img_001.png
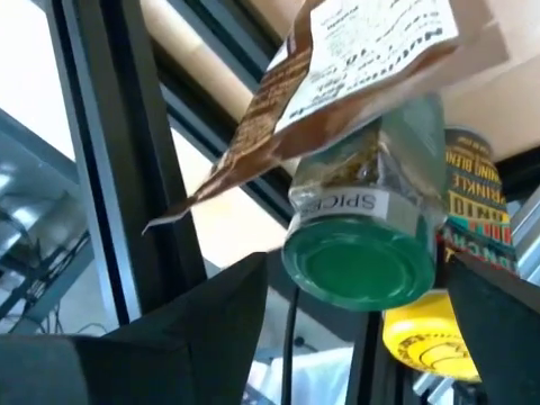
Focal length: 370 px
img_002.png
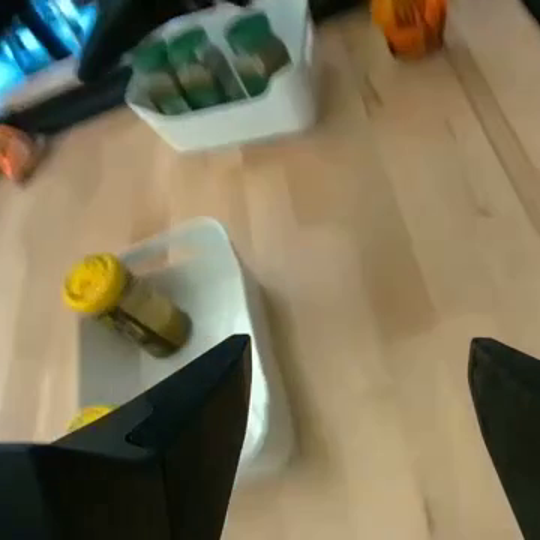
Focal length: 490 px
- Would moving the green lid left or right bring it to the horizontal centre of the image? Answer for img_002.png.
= right
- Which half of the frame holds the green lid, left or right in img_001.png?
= right
